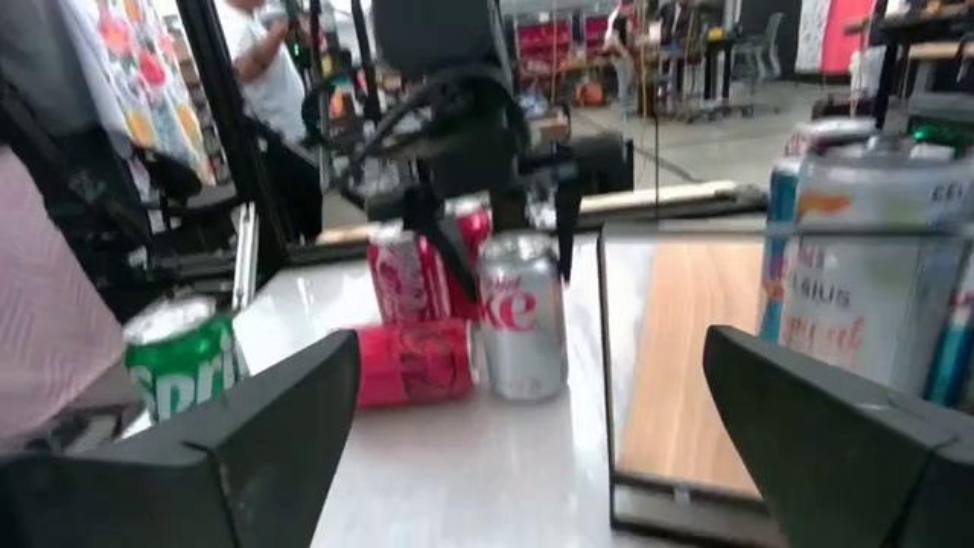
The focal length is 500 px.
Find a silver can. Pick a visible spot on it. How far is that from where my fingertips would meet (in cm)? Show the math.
Where the fingertips would meet: pixel (531, 360), depth ~ 10.9 cm
Silver can: pixel (522, 306), depth ~ 35.7 cm
Forward = object depth - fingertip depth = 35.7 - 10.9 = 24.8 cm
Right of the fingertips ~ 1.8 cm
Down from the fingertips ~ 0.4 cm
Straight-line distance = sqrt(forward**2 + right**2 + down**2) = sqrt(24.8**2 + 1.8**2 + 0.4**2) = 24.9 cm
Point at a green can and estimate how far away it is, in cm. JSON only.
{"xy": [184, 360], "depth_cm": 30.8}
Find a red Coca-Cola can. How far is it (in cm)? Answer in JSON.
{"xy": [404, 258], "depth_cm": 41.6}
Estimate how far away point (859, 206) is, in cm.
18.7
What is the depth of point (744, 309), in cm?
39.1
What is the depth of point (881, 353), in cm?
20.6
